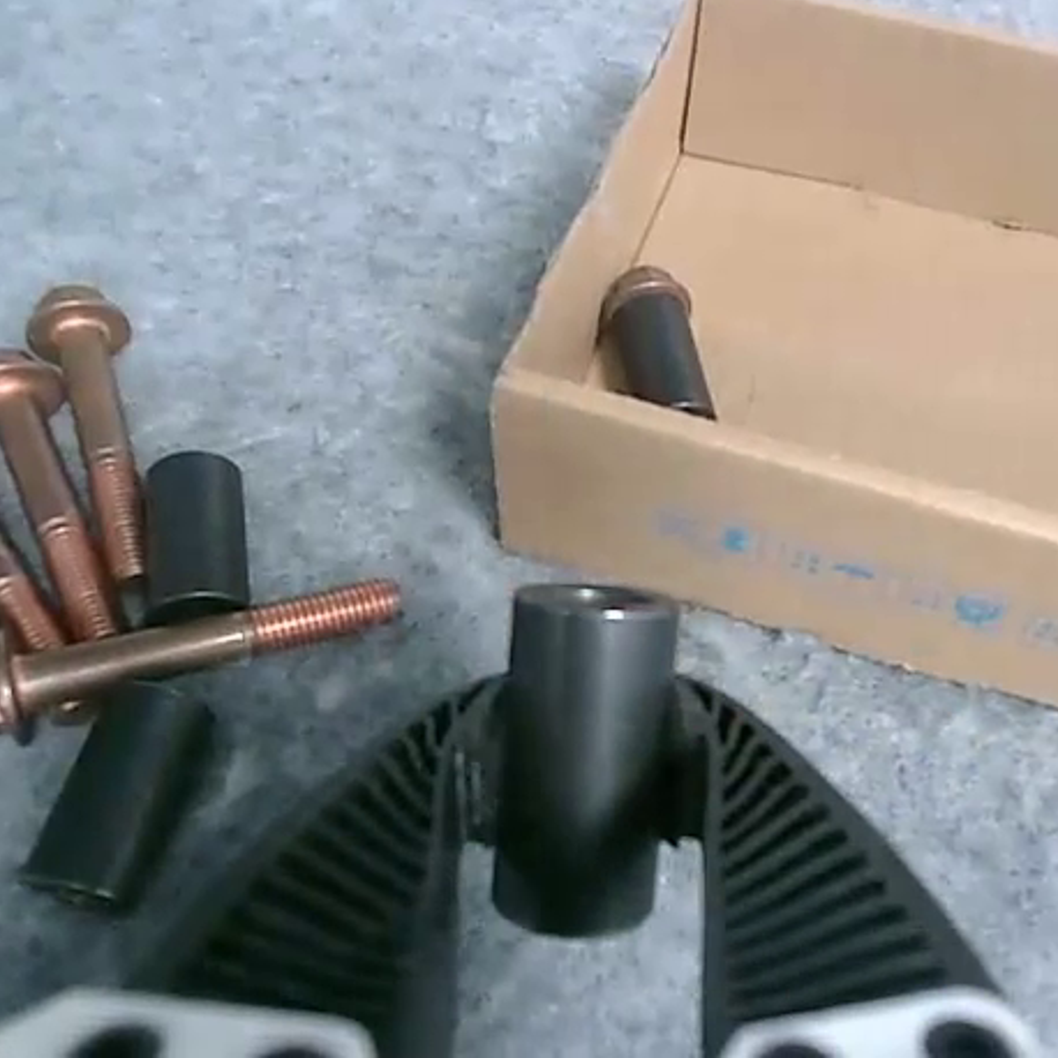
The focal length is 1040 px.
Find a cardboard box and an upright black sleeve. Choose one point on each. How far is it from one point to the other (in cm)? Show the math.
Cardboard box: pixel (846, 560), depth ~ 17.8 cm
Upright black sleeve: pixel (580, 747), depth ~ 11.3 cm
Gap in the image plane ~ 4.5 cm
Depth gap = 17.8 - 11.3 = 6.5 cm
Distance = sqrt(gap in the image plane**2 + depth gap**2) = sqrt(4.5**2 + 6.5**2) = 7.9 cm
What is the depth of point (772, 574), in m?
0.187
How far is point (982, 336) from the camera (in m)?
0.255
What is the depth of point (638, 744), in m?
0.116
